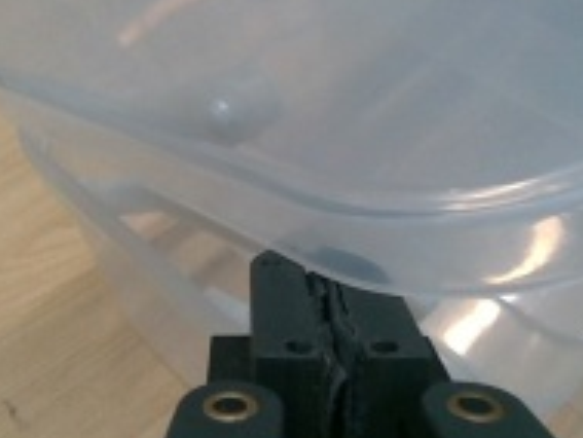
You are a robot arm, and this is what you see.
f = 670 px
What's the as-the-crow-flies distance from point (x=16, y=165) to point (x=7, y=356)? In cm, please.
10.5 cm.
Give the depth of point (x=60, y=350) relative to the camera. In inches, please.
10.3 in.
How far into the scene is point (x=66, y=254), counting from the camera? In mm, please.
290 mm.
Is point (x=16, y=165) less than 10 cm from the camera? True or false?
False.
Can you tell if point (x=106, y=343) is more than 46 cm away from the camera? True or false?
False.
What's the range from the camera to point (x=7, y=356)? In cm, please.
26.0 cm.
